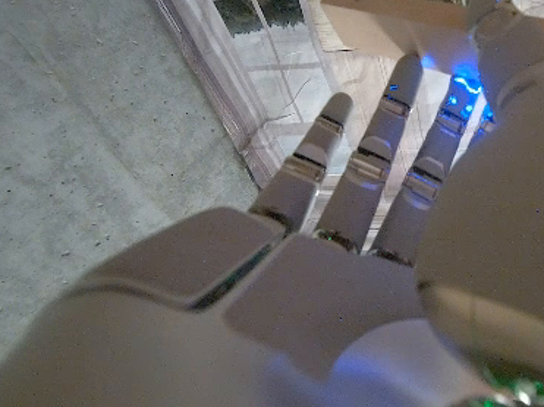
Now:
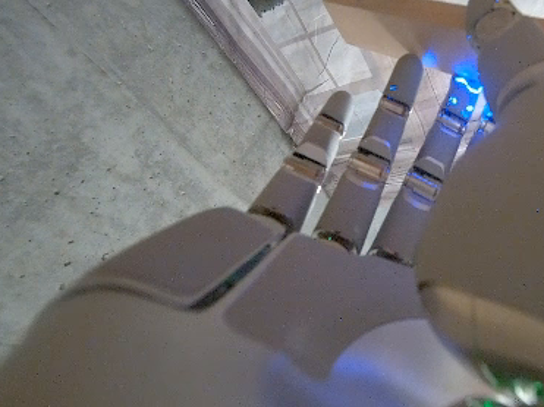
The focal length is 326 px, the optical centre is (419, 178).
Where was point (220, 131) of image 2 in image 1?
[163, 140]
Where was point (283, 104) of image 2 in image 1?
[241, 125]
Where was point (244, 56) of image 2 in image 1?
[207, 69]
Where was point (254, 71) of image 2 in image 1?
[216, 86]
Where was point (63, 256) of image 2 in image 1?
out of view
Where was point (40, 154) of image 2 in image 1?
out of view
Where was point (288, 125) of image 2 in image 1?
[242, 146]
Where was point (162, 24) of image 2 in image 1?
[120, 18]
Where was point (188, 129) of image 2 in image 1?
[124, 134]
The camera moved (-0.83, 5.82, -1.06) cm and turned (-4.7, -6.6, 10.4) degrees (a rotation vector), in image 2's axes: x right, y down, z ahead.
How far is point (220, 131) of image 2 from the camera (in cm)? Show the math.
Match in image 1: (163, 140)
Lens distortion: small
With the camera's turn undone = (163, 140) rotated by (4.7, 6.6, -10.4) degrees = (213, 157)
Parallax in y = 157 - 131 = 26 px
Pixels from centre = 157 - 178 = -21 px
Depth = (focal length * move down - pixels from centre * move ahead) / parallax = (326 * 5.82 - (-21) * (-1.06)) / 26 = (1897.32 - 22.26) / 26 = 1875.06 / 26 = 72.1 cm
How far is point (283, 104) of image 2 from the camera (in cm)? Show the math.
Match in image 1: (241, 125)
Lens distortion: small, but non-square pixels can throw off triangulation
Depth: about 78.1 cm
